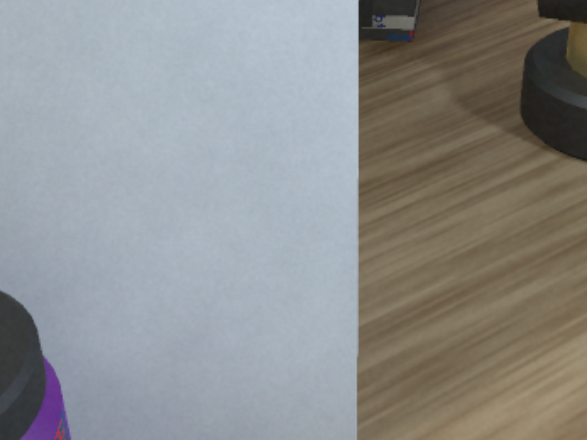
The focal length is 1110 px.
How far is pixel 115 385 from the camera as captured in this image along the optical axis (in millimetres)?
331

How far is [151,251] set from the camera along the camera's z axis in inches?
12.18

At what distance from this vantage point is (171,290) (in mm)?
320

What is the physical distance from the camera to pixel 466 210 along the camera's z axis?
0.519m

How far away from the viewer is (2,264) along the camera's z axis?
0.961 feet

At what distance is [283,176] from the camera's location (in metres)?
0.313

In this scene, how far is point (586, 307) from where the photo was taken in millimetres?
461

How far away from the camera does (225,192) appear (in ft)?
1.012
